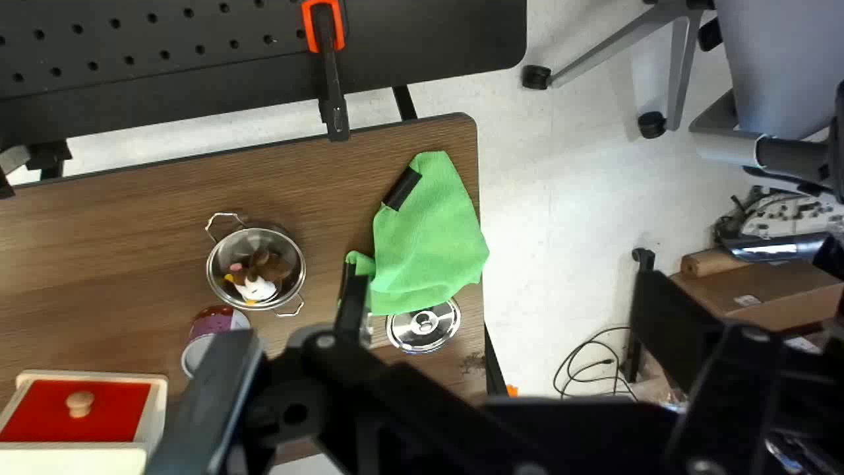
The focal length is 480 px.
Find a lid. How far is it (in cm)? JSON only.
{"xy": [424, 326], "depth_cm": 61.2}
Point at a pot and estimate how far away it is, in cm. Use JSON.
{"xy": [231, 250], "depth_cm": 50.6}
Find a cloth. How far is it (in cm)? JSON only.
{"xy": [432, 240], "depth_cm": 53.1}
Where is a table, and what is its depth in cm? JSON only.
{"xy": [99, 264], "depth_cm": 49.5}
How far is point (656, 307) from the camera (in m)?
0.14
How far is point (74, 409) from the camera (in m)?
0.49
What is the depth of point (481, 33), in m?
0.45
